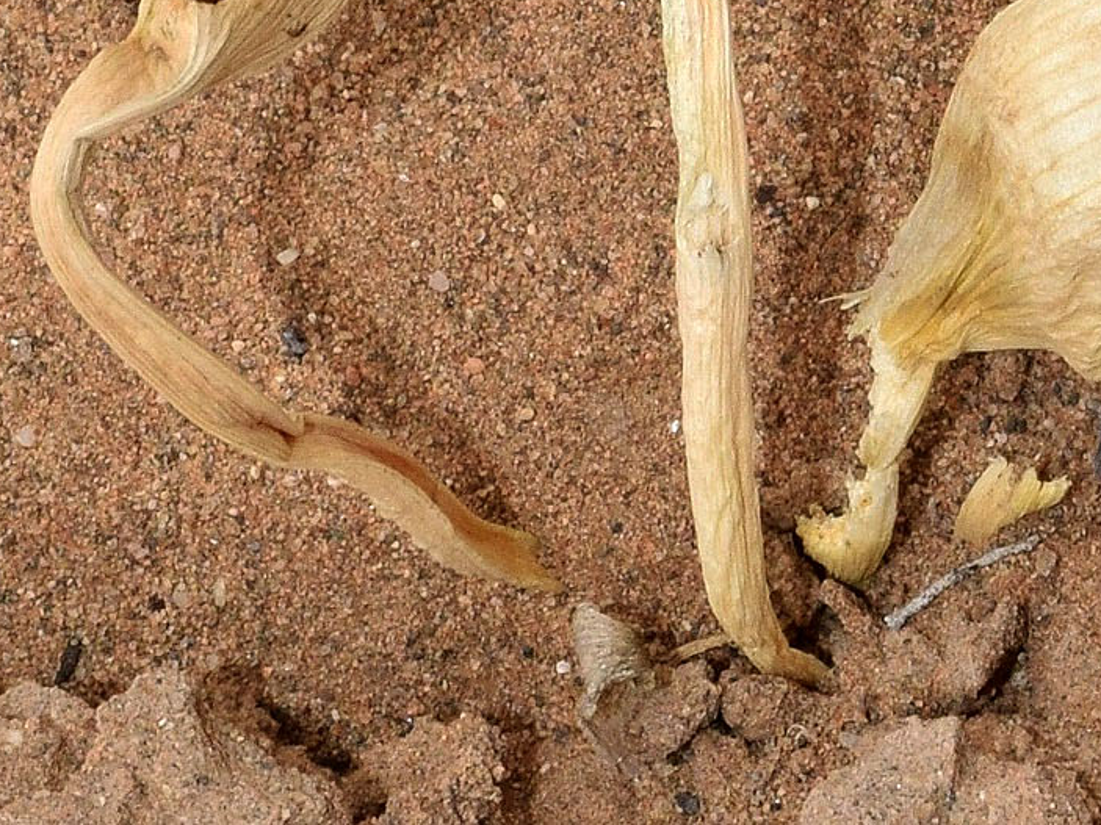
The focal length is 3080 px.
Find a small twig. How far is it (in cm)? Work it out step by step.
Pixel: (957, 578)
Edges: (884, 623), (1040, 536)
Apparent size = sqrt((1040 - 884)^2 + (623 - 536)^2) = 179 px
Real size: about 1.4 cm
Depth = focal length * real size / apparent size = 3080 * 1.4 / 179 = 24.1 cm
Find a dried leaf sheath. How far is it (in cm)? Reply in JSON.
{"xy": [711, 63], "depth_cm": 22.9}
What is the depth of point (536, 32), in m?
0.26
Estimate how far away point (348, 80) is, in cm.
26.0
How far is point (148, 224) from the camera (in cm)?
25.9
